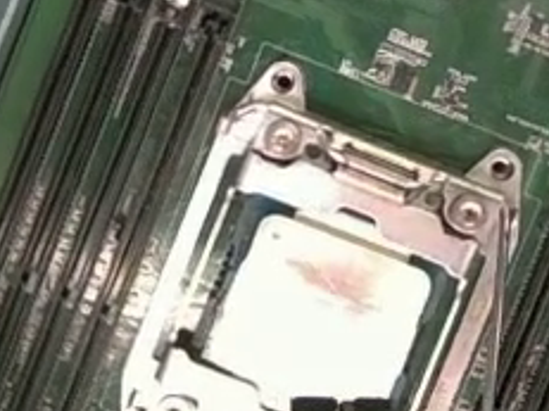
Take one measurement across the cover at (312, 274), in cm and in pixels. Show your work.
Physical size: about 8.0 cm
Endpoints: (168, 258), (503, 297)
Size in the image = sqrt((503 - 168)^2 + (297 - 258)^2) = 337 px
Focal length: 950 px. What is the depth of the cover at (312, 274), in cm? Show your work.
Distance from the camera = focal length * physical size / size in the image = 950 * 8.0 / 337 = 22.6 cm
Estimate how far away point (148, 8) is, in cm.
22.1
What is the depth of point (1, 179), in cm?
22.6
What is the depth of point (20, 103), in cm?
22.6
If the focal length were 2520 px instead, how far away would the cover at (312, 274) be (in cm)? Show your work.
Distance from the camera = focal length * physical size / size in the image = 2520 * 8.0 / 337 = 59.8 cm
